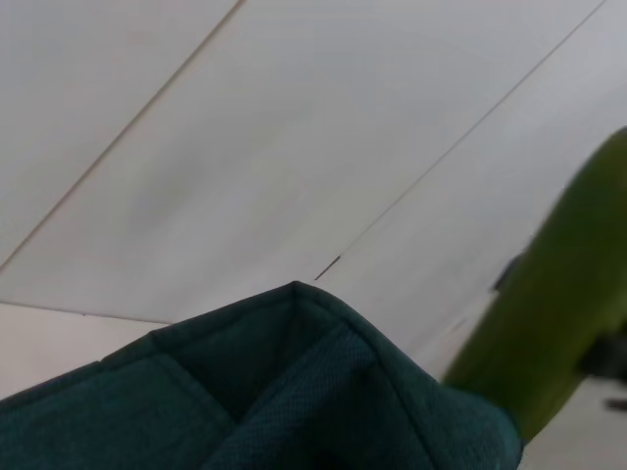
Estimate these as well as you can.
<question>please estimate depth for the surface at x=187, y=163
Answer in inches. No need to be exact.</question>
<answer>approximately 17 in</answer>
<question>What's the as-the-crow-flies distance from the surface at x=440, y=291 to the surface at x=217, y=209 in inches? No need to be exact.</question>
<answer>approximately 26 in</answer>
<question>Are the camera and the surface at x=338, y=186 separated by more than 9.8 in?</question>
<answer>yes</answer>
